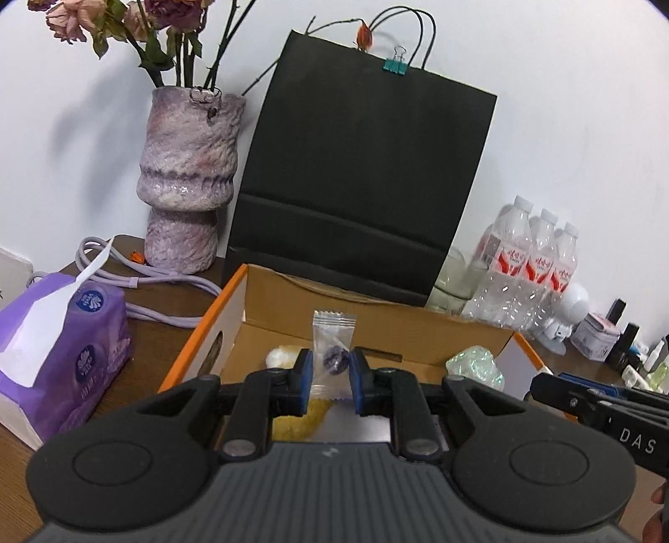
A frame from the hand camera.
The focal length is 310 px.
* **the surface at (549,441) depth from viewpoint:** 2.0 inches
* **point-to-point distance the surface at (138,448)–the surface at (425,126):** 14.2 inches
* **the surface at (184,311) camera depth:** 12.7 inches
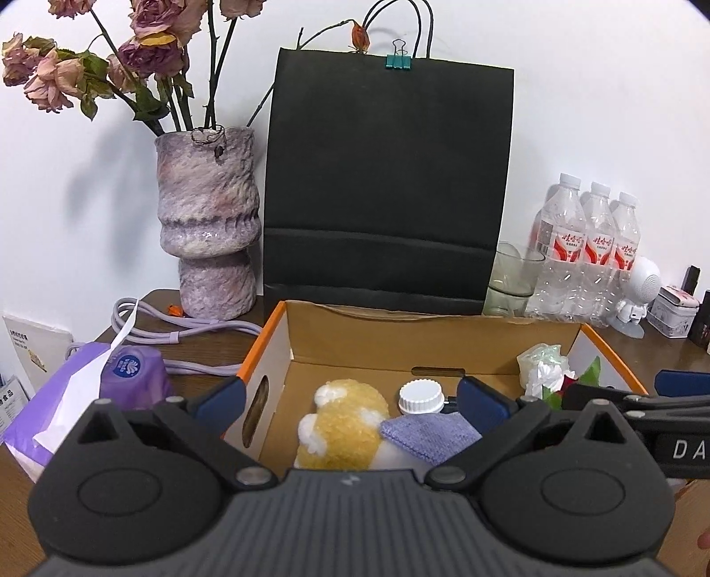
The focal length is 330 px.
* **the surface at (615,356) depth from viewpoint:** 9.6 inches
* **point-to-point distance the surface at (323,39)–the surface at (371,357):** 15.8 inches
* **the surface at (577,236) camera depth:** 15.1 inches
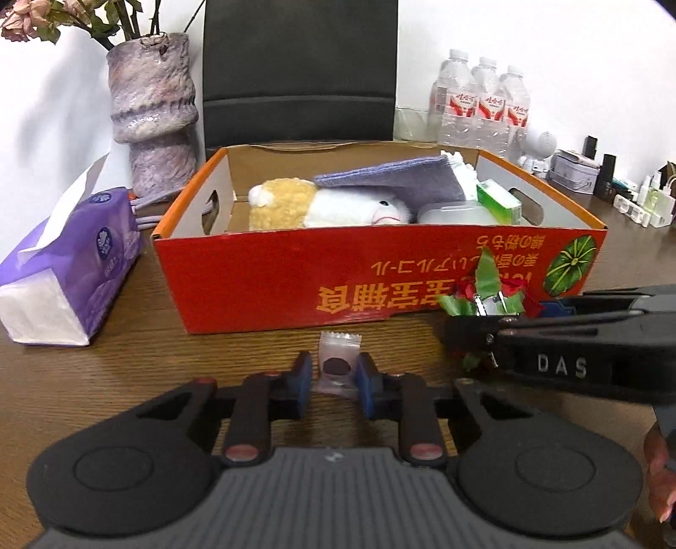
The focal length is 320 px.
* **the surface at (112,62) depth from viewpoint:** 10.3 inches
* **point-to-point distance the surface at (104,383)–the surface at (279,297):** 5.0 inches
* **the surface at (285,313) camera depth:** 7.3 inches
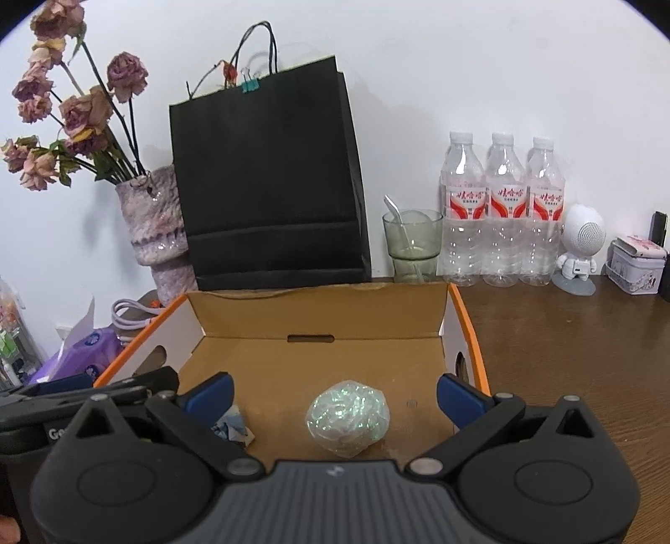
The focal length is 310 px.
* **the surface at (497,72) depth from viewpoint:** 12.4 inches
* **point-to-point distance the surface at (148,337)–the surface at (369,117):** 16.3 inches
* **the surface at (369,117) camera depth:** 15.6 inches
